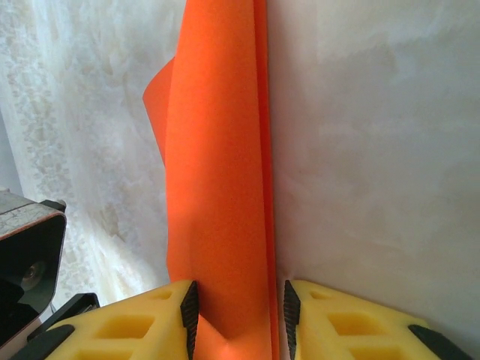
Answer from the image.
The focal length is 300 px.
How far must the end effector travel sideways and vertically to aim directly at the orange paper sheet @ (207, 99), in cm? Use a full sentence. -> Aligning the claw with the orange paper sheet @ (207, 99) in the gripper frame takes 0.8 cm to the left and 6.0 cm up.
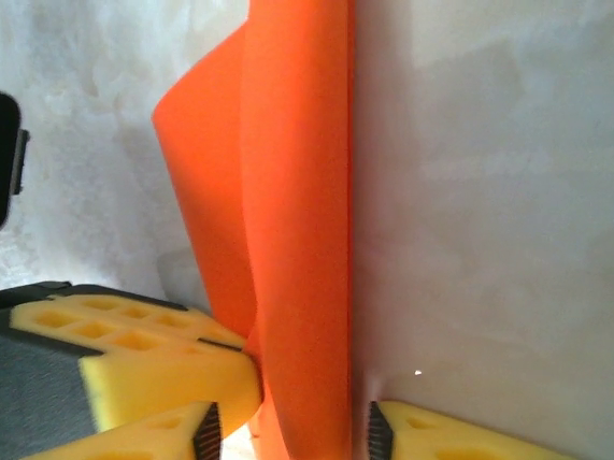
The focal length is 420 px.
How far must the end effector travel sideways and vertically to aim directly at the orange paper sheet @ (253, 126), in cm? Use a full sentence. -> Aligning the claw with the orange paper sheet @ (253, 126) in the gripper frame takes 0.8 cm to the left and 6.1 cm up.
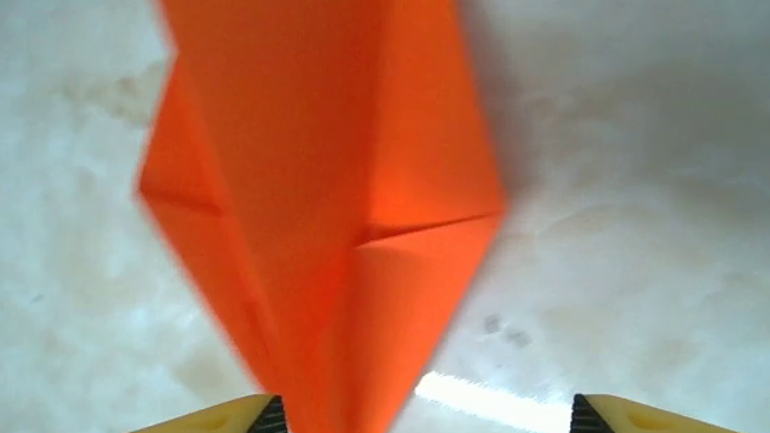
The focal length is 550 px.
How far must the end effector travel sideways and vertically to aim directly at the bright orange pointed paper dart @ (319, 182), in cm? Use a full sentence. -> Aligning the claw with the bright orange pointed paper dart @ (319, 182) in the gripper frame takes 3.2 cm to the left and 1.1 cm up.
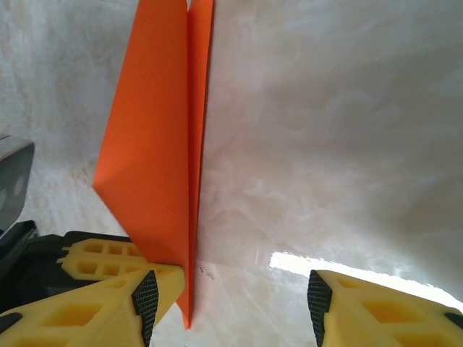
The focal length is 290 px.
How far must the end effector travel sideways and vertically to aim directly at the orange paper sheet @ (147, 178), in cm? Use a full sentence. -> Aligning the claw with the orange paper sheet @ (147, 178) in the gripper frame takes 4.3 cm to the left and 0.9 cm up.
